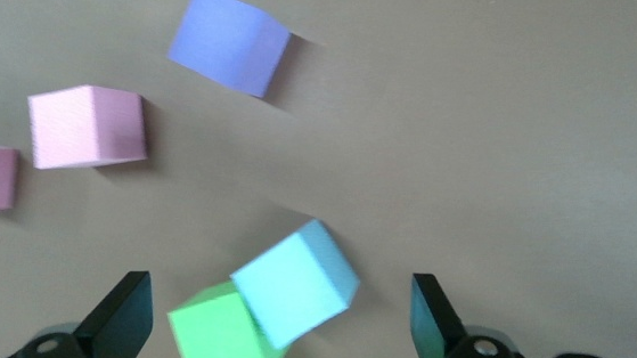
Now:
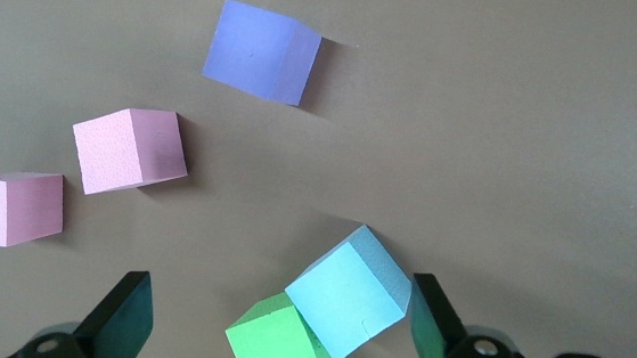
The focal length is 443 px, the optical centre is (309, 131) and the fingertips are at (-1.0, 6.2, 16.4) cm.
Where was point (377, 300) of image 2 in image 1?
[322, 292]
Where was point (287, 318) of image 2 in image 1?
[232, 304]
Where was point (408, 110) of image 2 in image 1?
[367, 110]
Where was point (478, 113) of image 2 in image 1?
[433, 118]
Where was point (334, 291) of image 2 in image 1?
[281, 280]
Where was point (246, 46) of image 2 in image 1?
[215, 33]
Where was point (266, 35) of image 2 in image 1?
[235, 25]
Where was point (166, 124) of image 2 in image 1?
[128, 105]
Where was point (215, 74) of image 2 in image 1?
[181, 59]
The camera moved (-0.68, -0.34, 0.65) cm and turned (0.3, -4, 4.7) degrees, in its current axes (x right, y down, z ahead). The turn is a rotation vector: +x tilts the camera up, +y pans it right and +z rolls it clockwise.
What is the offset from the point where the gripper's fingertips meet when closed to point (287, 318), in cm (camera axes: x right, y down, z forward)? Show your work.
Match in image 1: (232, 304)
Lens distortion: small
Corrected for the turn = (232, 304) rotated by (-0.3, 4, -4.7) degrees = (278, 310)
Parallax in x = 278 - 287 = -9 px, too small to triangulate
Depth ~ 30.9 cm
Right of the camera = (x - centre x) * depth / focal length = (287 - 309) * 30.9 / 443 = -1.5 cm
Down from the camera = (y - centre y) * depth / focal length = (318 - 131) * 30.9 / 443 = 13.0 cm
Offset = (right, down, depth) - fingertips = (-1.5, 13.0, 30.9) - (-1.0, 6.2, 16.4) = (-0.5, 6.8, 14.5) cm
Between the fingers? no
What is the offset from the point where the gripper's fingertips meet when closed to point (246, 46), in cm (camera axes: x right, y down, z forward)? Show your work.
Match in image 1: (215, 33)
Lens distortion: small
Corrected for the turn = (215, 33) rotated by (-0.3, 4, -4.7) degrees = (239, 43)
Parallax in x = 239 - 246 = -7 px, too small to triangulate
Depth ~ 31.8 cm
Right of the camera = (x - centre x) * depth / focal length = (246 - 309) * 31.8 / 443 = -4.5 cm
Down from the camera = (y - centre y) * depth / focal length = (46 - 131) * 31.8 / 443 = -6.1 cm
Offset = (right, down, depth) - fingertips = (-4.5, -6.1, 31.8) - (-1.0, 6.2, 16.4) = (-3.5, -12.3, 15.4) cm
Between the fingers? no
